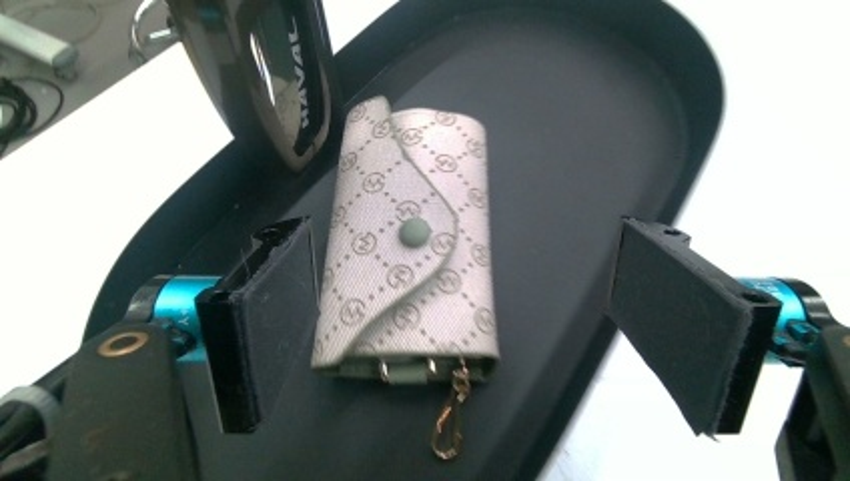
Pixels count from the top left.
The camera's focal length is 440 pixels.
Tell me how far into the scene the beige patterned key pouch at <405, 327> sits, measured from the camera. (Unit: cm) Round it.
Its depth is about 13 cm.
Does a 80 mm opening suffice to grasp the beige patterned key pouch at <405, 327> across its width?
Yep
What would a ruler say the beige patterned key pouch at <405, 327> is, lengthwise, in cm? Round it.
Best guess, 10 cm.
